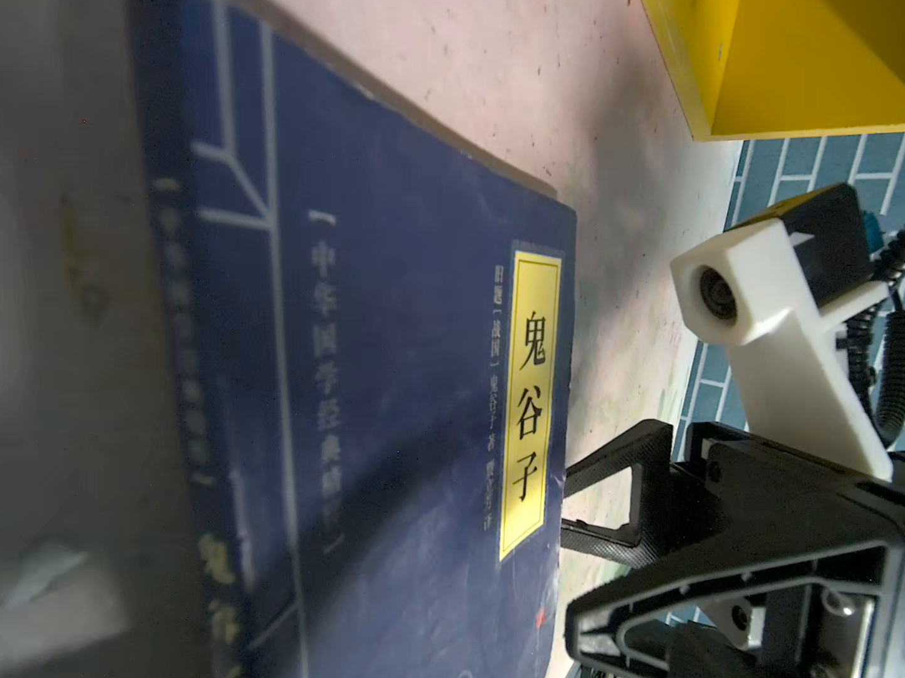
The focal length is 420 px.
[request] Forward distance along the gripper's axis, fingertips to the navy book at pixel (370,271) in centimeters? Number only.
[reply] 1.1
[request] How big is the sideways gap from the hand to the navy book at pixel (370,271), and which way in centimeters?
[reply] 2.0 to the left
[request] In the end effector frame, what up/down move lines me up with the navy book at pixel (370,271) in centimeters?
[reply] 7.2 up
